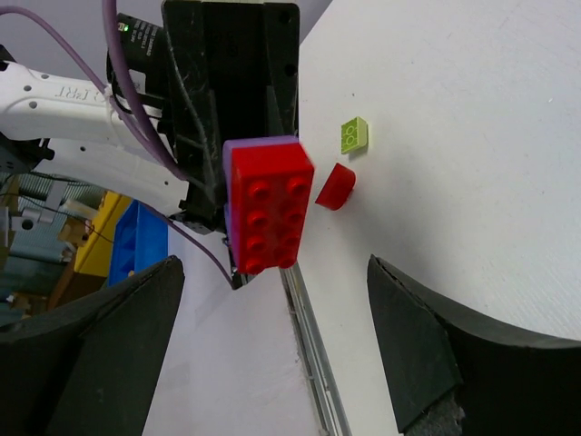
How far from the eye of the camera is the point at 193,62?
0.654 ft

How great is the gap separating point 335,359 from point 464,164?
0.878ft

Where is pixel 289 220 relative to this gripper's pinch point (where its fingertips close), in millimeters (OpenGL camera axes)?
(6, 18, -11)

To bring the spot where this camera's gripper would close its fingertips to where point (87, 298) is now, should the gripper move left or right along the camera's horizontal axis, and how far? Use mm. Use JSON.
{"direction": "left", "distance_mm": 49}

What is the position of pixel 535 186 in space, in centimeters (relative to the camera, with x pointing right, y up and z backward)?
(21.8, 3.3, -31.4)

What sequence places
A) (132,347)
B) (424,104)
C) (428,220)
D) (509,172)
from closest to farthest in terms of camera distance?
(132,347)
(509,172)
(428,220)
(424,104)

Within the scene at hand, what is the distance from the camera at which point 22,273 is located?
4.05 m

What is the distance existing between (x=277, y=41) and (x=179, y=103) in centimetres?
7.0

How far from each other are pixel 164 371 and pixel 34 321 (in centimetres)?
78.9

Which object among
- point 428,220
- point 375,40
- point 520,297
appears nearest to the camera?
point 520,297

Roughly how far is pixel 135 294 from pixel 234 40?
17.9 cm

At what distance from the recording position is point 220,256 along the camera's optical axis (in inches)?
28.58

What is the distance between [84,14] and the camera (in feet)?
2.16

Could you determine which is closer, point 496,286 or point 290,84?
point 290,84

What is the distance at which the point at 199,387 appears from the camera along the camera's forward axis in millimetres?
646

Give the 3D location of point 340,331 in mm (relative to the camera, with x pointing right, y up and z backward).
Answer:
(62, -133, -438)

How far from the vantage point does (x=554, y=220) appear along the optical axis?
11.66 inches

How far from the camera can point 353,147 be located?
0.48 meters

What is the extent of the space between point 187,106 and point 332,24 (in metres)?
0.56

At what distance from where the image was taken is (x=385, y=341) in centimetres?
12.2

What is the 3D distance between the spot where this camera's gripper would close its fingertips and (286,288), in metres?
0.40

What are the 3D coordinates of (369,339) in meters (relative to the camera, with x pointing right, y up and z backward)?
(0.089, -0.132, -0.403)

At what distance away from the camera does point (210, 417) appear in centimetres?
59.3

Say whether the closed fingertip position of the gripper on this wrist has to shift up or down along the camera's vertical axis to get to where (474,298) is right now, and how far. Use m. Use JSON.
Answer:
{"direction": "down", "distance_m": 0.053}

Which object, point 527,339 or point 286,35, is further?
point 286,35

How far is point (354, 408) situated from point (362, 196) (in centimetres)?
25.5

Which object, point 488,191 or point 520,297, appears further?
point 488,191
